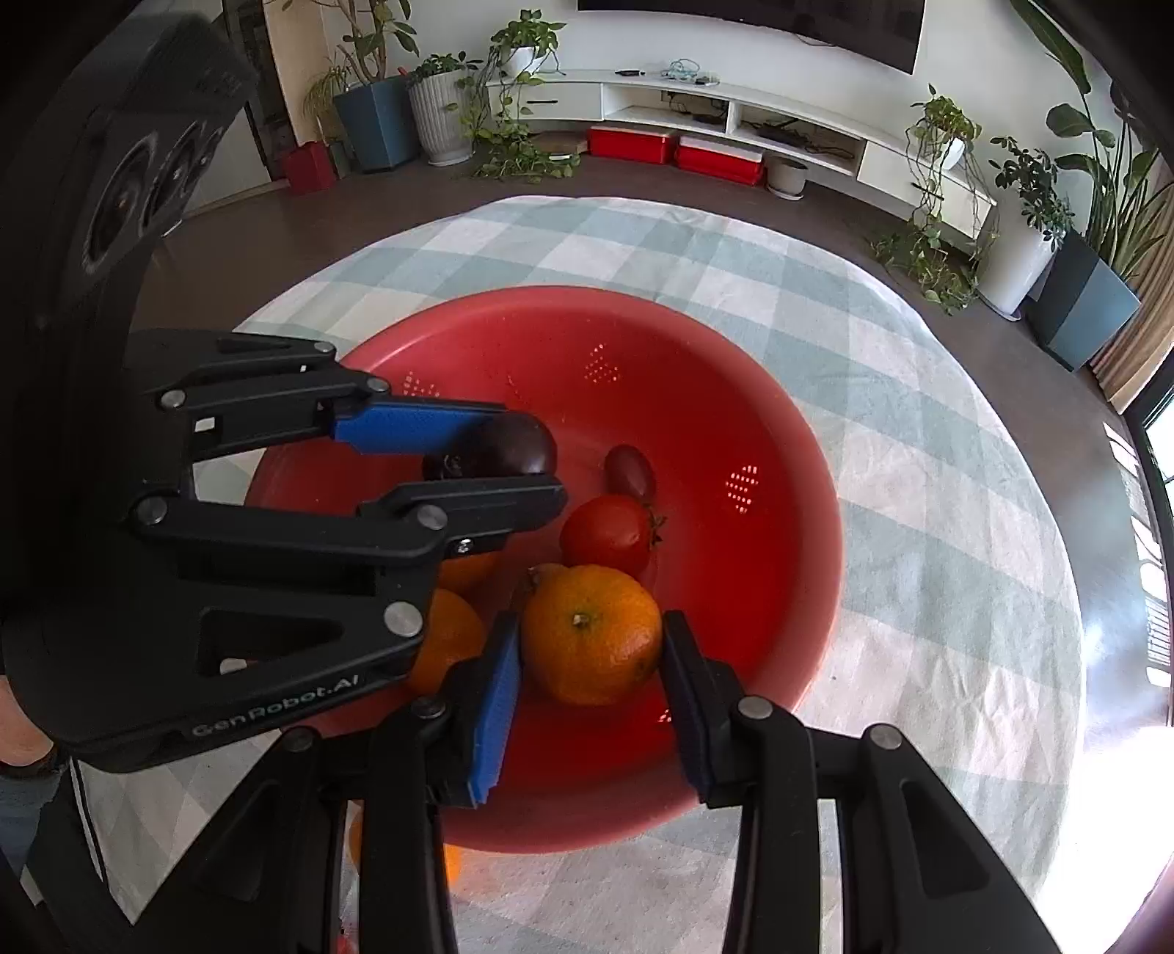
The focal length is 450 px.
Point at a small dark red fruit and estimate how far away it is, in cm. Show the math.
Location: (629, 470)
Edges: (603, 463), (653, 480)
Apparent span = √((653 − 603)² + (480 − 463)²) = 53 px
Real span ≈ 2.1 cm
Distance from the camera = focal length × real span ÷ apparent span = 450 × 2.1 ÷ 53 = 17.8 cm
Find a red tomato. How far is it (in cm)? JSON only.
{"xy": [610, 536], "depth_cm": 15.2}
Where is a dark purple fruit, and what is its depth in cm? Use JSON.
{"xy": [514, 448], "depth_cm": 13.2}
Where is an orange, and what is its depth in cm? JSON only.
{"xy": [591, 635], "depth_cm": 10.5}
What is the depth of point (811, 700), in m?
0.146
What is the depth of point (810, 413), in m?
0.212
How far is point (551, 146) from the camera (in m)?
1.504
